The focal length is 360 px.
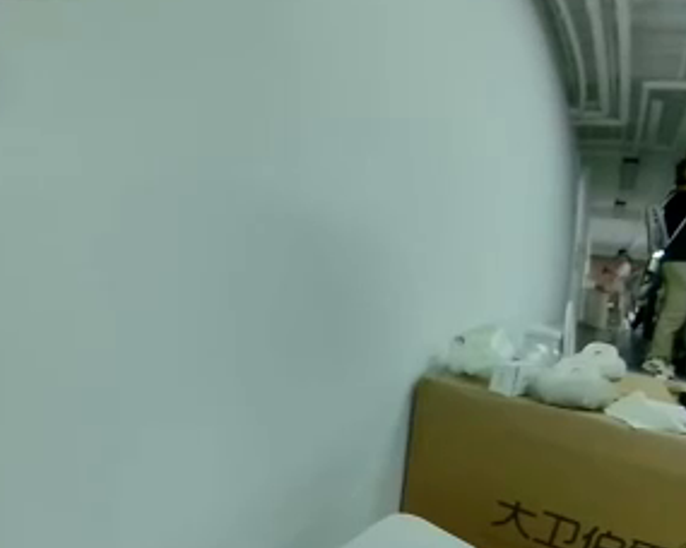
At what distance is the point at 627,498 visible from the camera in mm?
446

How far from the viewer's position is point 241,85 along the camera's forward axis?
0.395 meters

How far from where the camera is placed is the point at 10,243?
8.71 inches

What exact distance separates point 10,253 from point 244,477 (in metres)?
0.344

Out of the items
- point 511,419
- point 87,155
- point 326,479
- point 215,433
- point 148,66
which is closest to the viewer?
point 87,155

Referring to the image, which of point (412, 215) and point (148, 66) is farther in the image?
point (412, 215)

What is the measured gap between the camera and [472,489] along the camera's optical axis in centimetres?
61.4

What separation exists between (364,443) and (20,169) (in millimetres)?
604

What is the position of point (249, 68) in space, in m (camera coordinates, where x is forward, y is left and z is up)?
(0.404, 0.100, 0.236)

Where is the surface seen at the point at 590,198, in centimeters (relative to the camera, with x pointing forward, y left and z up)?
(426.8, -305.1, 109.6)

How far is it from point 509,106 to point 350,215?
3.516 ft

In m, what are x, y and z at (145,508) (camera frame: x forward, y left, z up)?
(0.282, 0.202, -0.225)

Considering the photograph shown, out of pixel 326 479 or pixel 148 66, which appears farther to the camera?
pixel 326 479

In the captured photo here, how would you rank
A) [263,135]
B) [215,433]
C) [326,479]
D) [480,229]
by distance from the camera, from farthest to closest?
[480,229]
[326,479]
[263,135]
[215,433]

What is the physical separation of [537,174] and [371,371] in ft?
5.227

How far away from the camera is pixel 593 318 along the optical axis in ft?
14.086

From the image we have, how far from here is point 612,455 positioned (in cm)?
47.7

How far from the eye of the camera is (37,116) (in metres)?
0.237

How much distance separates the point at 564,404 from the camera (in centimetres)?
56.1

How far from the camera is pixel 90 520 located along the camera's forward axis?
0.778ft

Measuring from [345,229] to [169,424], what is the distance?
0.353 metres

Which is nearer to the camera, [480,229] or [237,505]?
[237,505]

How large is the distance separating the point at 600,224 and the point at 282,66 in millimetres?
5096
